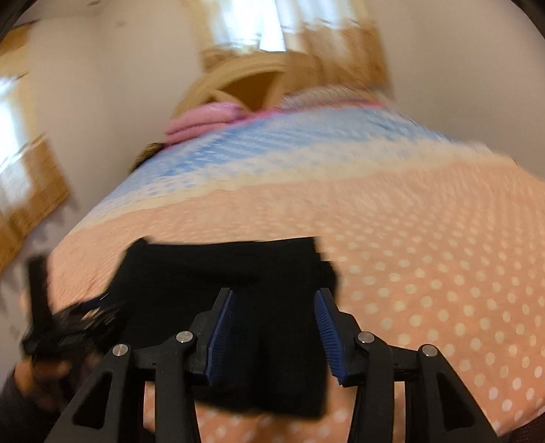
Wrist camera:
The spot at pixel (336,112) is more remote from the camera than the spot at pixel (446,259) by 35.8 inches.
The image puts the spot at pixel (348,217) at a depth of 11.1 inches.
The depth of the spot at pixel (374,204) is 11.6 inches.
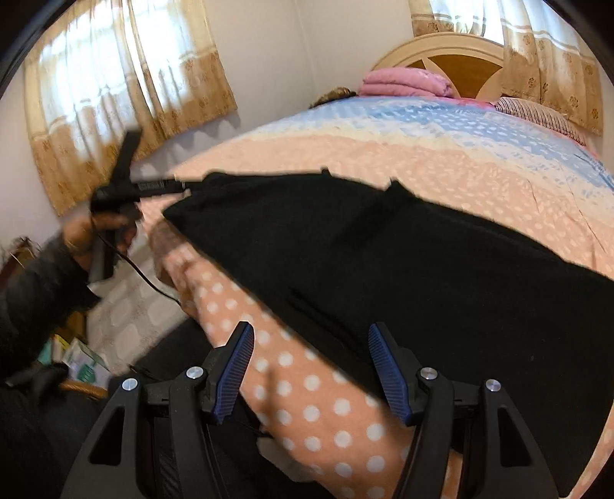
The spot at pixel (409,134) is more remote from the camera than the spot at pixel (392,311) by 11.8 inches.
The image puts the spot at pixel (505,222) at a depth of 6.5 inches.
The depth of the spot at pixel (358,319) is 5.5 inches.
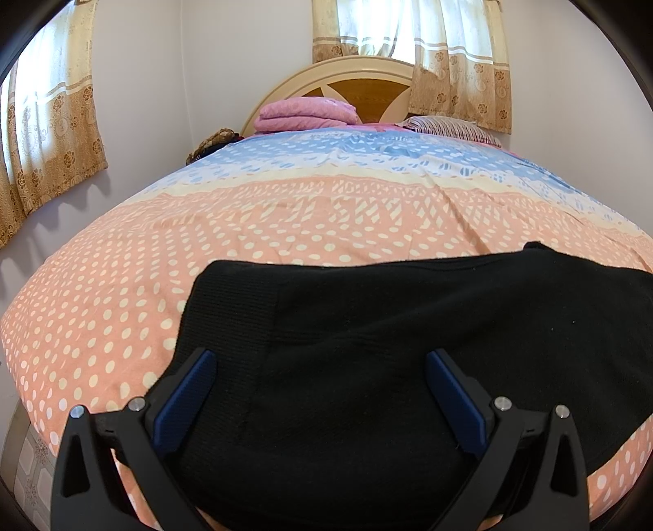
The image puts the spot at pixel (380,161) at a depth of 18.1 inches.
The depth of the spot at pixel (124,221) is 12.8 inches.
